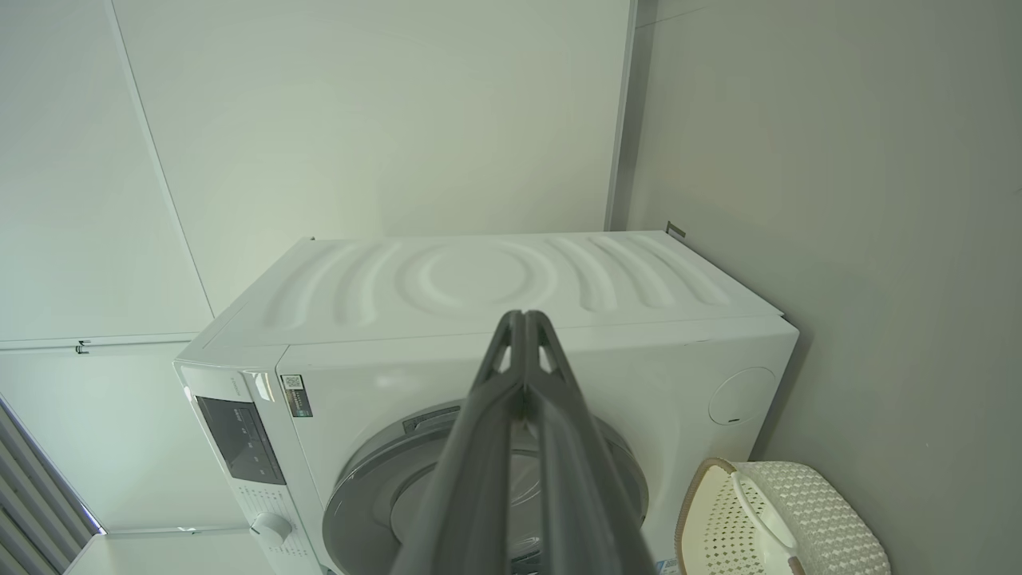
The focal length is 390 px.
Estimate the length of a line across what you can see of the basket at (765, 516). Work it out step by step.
Physical size ≈ 26.6 cm
Endpoints: (679, 516), (858, 516)
Size in the image = 858 - 679 = 179 px
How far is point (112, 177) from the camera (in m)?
0.898
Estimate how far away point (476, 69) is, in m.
0.930
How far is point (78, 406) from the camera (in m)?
1.084
